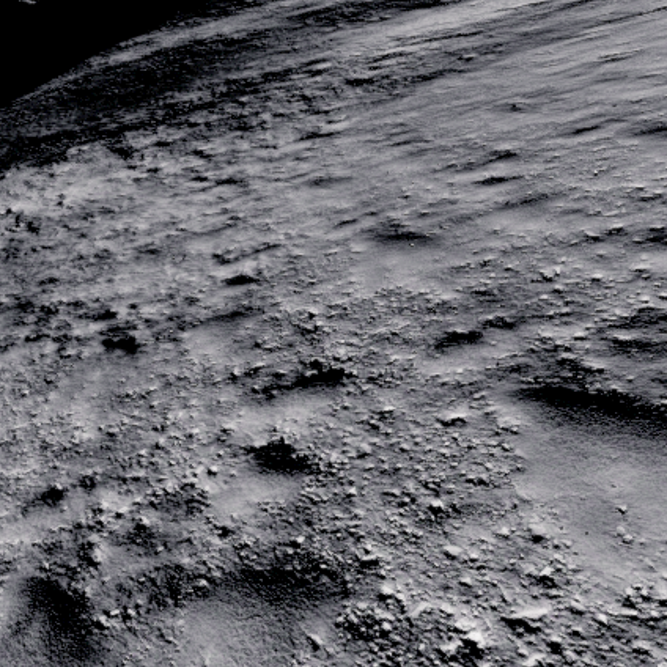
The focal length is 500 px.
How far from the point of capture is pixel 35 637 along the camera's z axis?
319 cm

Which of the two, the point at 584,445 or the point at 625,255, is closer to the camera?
the point at 584,445

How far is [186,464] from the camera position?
432 centimetres

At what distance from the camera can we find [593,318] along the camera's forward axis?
4.48 meters

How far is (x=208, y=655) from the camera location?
2.77m

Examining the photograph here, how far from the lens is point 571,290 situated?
4.94m

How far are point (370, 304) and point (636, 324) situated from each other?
2.60 m

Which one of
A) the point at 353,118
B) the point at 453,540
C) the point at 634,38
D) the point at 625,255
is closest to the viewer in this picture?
the point at 453,540

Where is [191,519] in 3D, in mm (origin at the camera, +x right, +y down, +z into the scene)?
(-1115, 1461, 3742)

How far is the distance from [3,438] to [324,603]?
187 inches

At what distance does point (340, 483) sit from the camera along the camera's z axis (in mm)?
3648

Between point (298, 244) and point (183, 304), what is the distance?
204 centimetres

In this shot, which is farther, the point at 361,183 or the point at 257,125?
the point at 257,125

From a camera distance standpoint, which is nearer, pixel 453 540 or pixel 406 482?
pixel 453 540

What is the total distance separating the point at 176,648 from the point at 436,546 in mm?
1716

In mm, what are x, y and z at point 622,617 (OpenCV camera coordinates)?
(1419, 1405, 2404)

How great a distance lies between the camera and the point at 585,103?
9912 mm

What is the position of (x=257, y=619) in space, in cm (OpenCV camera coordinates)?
(-47, 175, 289)

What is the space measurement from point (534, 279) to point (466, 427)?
2200mm

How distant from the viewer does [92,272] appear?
10.4 meters

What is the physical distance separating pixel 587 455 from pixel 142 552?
10.6 ft

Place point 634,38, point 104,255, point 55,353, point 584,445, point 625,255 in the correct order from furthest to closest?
point 634,38, point 104,255, point 55,353, point 625,255, point 584,445

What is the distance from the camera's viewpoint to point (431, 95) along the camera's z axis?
49.1 ft
